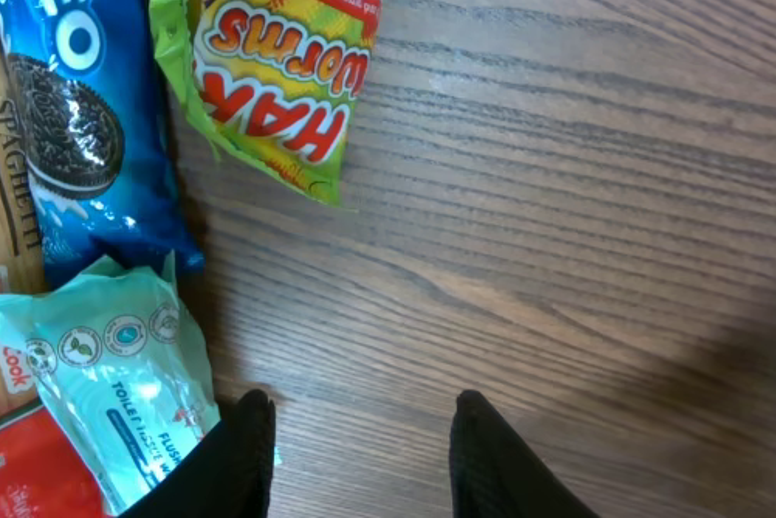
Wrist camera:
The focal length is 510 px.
**Question:** After mirroring the image left-to-right, is the teal wipes pack located at x=109, y=337 on the left or right side?
A: right
B: left
**Answer:** A

**Question:** Suppose two grippers wait at opposite side edges of the image. Which one, right or left, has the shorter reach to the teal wipes pack located at x=109, y=337?
A: right
B: left
**Answer:** B

